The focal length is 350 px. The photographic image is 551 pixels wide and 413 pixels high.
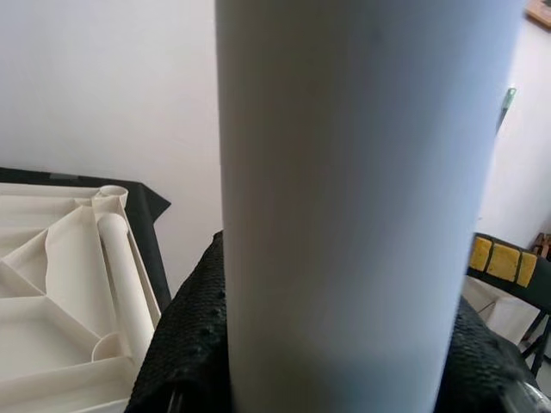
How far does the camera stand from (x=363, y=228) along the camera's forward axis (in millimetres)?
54

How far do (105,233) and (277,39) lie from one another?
22.36 inches

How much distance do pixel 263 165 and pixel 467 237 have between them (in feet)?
0.122

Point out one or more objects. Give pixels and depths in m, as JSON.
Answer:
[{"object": "leg", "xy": [361, 199], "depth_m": 0.052}]

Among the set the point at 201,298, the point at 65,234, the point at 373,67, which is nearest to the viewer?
the point at 373,67

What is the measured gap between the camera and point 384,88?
47mm

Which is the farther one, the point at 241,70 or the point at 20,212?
the point at 20,212

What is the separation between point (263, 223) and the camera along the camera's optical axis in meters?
0.057

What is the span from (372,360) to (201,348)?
0.030 meters

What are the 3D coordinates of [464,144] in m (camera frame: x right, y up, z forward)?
(0.027, 0.009, 0.052)

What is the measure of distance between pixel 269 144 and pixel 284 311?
0.094 ft

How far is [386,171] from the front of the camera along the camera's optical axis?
51 mm

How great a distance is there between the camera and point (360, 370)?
63 mm

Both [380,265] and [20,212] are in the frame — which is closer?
[380,265]

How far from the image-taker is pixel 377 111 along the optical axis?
4.8cm

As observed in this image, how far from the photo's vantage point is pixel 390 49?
0.046 meters

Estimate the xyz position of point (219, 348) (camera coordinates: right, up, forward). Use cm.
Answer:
(-1.1, -2.5, 6.3)

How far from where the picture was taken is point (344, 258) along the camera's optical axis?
0.056m
